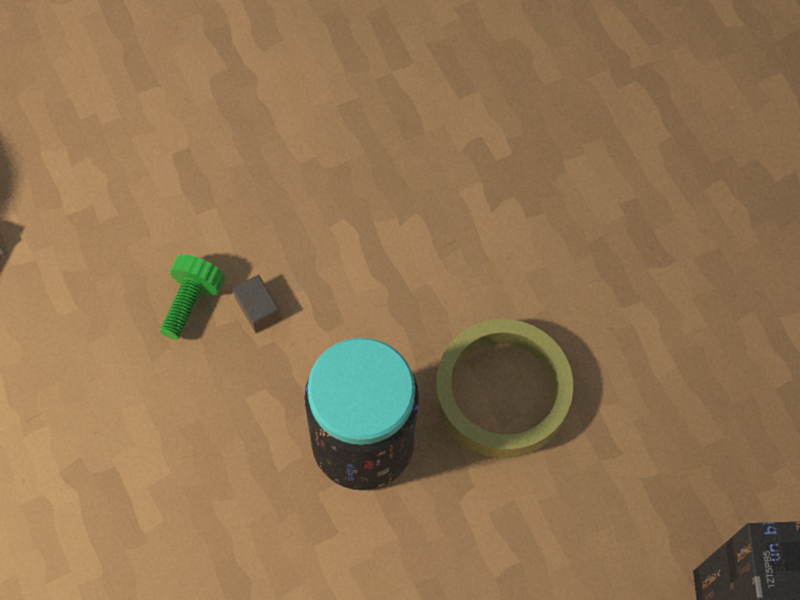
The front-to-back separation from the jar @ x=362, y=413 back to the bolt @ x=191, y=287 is 5 inches.
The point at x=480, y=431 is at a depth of 38 inches.
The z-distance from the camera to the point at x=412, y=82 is 43 inches.
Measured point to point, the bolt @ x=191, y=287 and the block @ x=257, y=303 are 2 inches apart.
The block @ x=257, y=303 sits 39 inches from the camera.
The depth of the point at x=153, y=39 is 43 inches.
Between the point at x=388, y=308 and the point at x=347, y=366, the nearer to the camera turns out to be the point at x=347, y=366.
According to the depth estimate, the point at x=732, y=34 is 44 inches from the camera.
